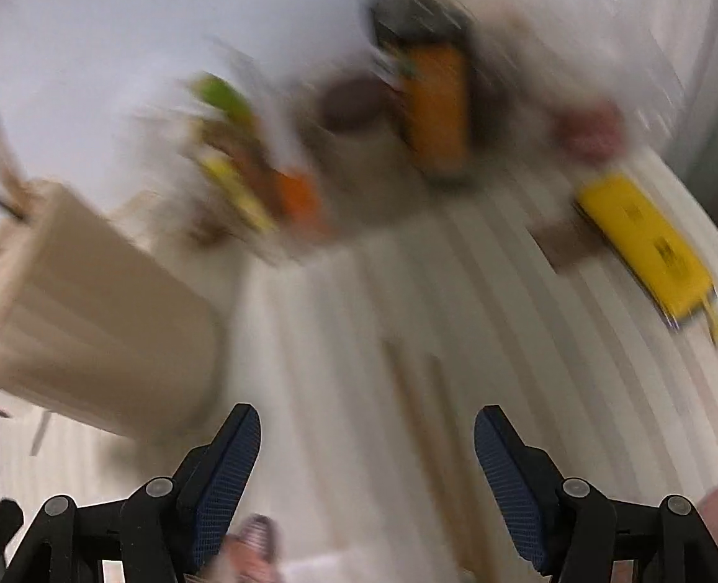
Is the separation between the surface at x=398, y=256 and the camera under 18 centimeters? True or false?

False

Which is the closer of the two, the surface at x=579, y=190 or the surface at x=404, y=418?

surface at x=404, y=418

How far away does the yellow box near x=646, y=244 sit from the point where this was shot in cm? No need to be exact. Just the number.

22

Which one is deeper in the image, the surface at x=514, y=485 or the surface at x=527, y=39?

surface at x=527, y=39

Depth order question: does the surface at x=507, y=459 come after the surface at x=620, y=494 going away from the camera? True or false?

False

